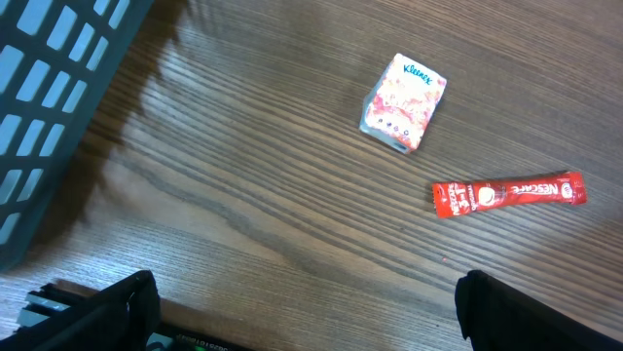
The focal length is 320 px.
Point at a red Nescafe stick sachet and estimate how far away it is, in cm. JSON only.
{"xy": [461, 198], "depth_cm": 29.9}
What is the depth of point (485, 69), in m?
0.314
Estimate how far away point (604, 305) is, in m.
0.320
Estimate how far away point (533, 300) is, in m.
0.073
